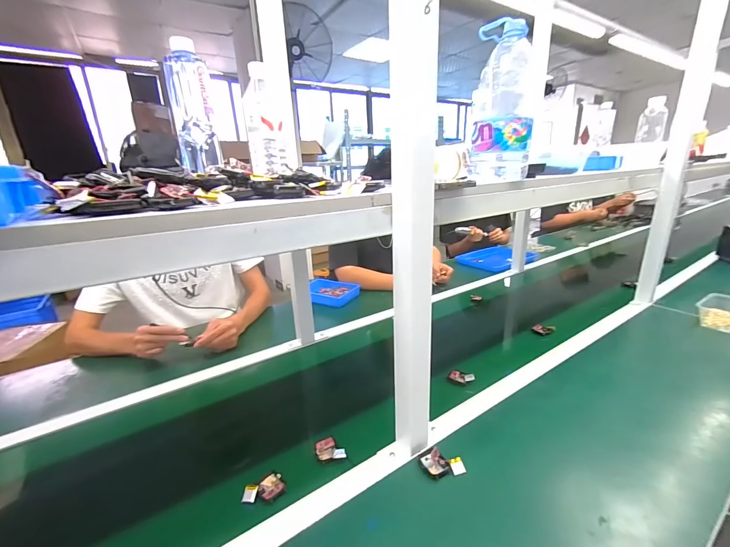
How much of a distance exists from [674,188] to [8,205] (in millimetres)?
1281

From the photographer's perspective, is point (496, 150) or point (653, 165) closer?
point (496, 150)

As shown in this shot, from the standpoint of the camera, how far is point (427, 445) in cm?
53.5

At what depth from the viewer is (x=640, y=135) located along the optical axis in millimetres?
1013

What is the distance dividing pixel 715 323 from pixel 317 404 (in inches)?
43.35

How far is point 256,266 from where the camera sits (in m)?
1.13

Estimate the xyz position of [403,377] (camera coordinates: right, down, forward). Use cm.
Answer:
(6.0, 15.9, 49.5)

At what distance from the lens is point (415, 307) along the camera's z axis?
1.448 feet

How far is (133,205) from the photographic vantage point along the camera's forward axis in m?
0.30

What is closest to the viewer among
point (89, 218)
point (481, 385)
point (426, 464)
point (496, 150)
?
point (89, 218)

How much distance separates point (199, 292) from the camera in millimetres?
1031

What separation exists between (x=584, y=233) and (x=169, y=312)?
6.413 feet

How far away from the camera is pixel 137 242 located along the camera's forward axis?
0.989 feet

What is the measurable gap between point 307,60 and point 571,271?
2.27 metres

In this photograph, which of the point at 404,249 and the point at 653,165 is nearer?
the point at 404,249

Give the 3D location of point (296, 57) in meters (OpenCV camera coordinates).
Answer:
(-0.437, -1.381, 2.066)

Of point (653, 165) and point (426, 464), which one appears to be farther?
point (653, 165)

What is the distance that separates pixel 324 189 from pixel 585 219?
2.29m

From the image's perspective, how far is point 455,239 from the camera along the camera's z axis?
72.38 inches

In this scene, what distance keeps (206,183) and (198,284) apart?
0.75m

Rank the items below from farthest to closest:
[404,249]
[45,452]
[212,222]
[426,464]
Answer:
[45,452], [426,464], [404,249], [212,222]

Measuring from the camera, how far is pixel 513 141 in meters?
0.53

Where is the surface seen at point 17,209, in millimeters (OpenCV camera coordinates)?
(-287, -53, 267)
